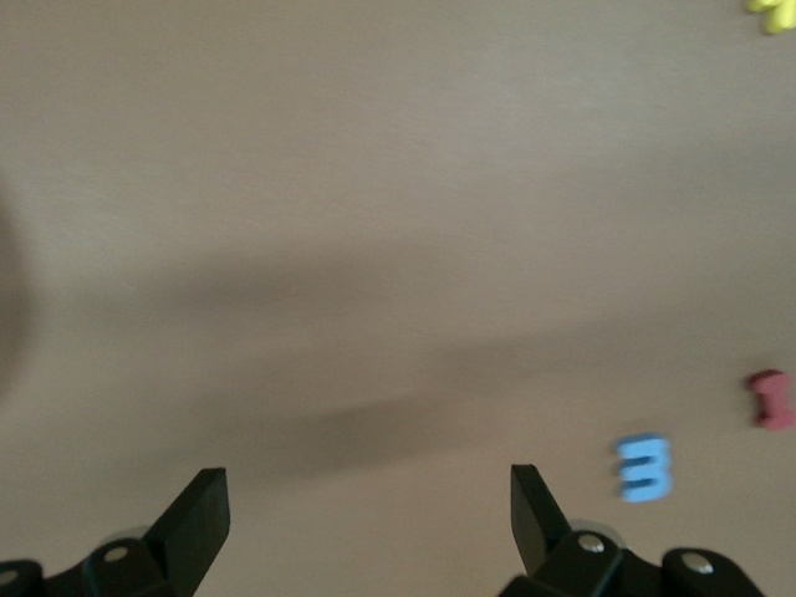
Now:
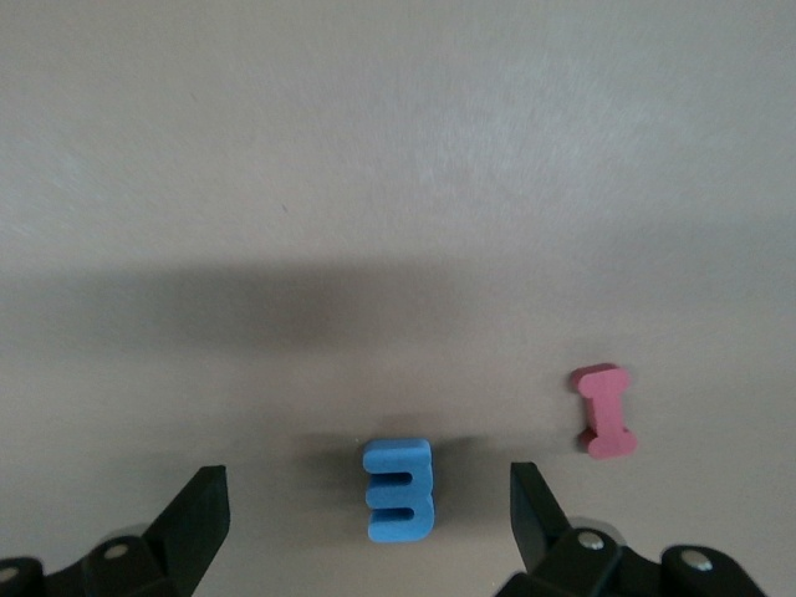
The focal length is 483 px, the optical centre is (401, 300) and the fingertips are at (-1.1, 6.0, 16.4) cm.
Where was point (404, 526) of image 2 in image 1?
[650, 490]
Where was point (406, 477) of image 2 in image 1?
[647, 459]
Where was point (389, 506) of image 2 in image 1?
[641, 479]
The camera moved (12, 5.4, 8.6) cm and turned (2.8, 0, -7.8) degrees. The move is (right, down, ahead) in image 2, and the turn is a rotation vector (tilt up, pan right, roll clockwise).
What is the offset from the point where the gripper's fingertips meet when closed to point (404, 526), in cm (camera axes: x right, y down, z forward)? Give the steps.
In image 1: (650, 490)
Lens distortion: small
Without the rotation = (650, 490) rotated by (-2.8, 0, 7.8) degrees = (625, 551)
Parallax in x = 625 - 404 = 221 px
Pixels from centre = 625 - 401 = 224 px
Depth = (focal length · move right - pixels from centre · move ahead) / parallax = (483 · 12 - 224 · 8.6) / 221 = (5796 - 1926.4) / 221 = 3869.6 / 221 = 17.5 cm
Right of the camera = (x - centre x) · depth / focal length = (404 - 401) · 17.5 / 483 = 0.1 cm
Down from the camera = (y - centre y) · depth / focal length = (526 - 300) · 17.5 / 483 = 8.2 cm
From the fingertips = (right, down, depth) - fingertips = (0.1, 8.2, 17.5) - (-1.1, 6.0, 16.4) = (1.2, 2.2, 1.1) cm
Between the fingers? no
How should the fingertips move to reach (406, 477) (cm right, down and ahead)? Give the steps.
In image 1: (647, 459)
Lens distortion: small
Without the rotation = (647, 459) rotated by (-2.8, 0, 7.8) degrees = (626, 518)
Parallax in x = 626 - 406 = 220 px
Pixels from centre = 626 - 401 = 225 px
Depth = (focal length · move right - pixels from centre · move ahead) / parallax = (483 · 12 - 225 · 8.6) / 220 = (5796 - 1935) / 220 = 3861 / 220 = 17.6 cm
Right of the camera = (x - centre x) · depth / focal length = (406 - 401) · 17.6 / 483 = 0.2 cm
Down from the camera = (y - centre y) · depth / focal length = (477 - 300) · 17.6 / 483 = 6.4 cm
From the fingertips = (right, down, depth) - fingertips = (0.2, 6.4, 17.6) - (-1.1, 6.0, 16.4) = (1.3, 0.4, 1.2) cm
Between the fingers? maybe
